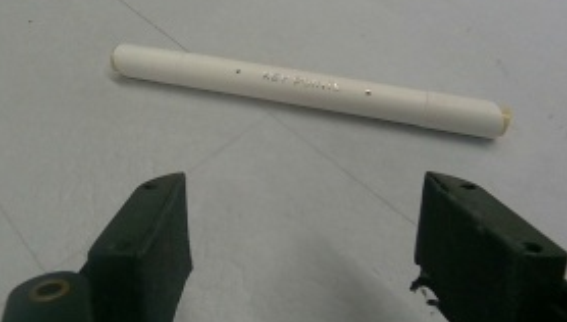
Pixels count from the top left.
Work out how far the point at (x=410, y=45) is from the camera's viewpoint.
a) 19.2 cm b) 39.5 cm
a
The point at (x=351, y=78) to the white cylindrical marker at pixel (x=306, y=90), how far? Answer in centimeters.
1.7 cm
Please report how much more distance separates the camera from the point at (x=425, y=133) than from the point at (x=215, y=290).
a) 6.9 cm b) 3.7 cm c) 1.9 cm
b
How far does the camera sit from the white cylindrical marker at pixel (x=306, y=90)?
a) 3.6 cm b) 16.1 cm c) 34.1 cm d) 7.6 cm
b
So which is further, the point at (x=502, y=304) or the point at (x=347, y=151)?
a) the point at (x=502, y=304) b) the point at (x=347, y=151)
b
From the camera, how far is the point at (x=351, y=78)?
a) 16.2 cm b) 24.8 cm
a
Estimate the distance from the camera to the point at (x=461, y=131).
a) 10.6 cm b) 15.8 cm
b
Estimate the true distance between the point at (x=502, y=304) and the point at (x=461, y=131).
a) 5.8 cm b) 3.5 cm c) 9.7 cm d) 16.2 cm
c
